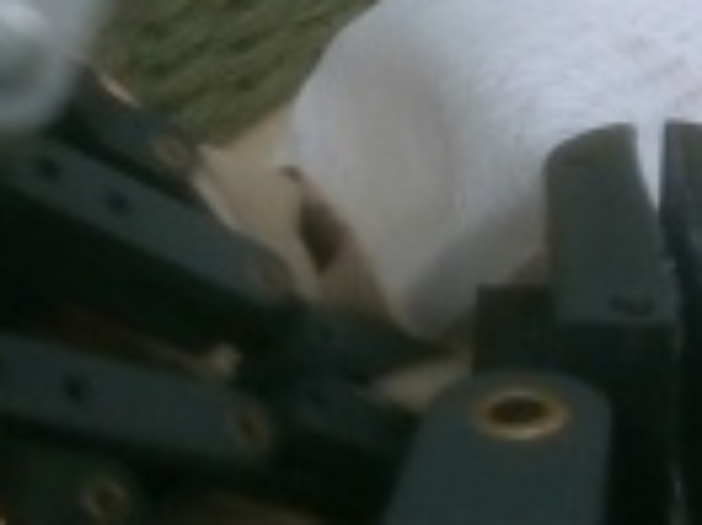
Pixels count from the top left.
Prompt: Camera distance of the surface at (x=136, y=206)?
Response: About 6.5 inches

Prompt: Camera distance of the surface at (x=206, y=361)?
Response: About 7.0 inches

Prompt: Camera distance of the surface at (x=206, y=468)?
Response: About 6.1 inches

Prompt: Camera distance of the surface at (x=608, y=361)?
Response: About 3.8 inches

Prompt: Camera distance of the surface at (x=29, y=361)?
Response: About 5.0 inches

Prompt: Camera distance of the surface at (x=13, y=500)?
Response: About 4.6 inches

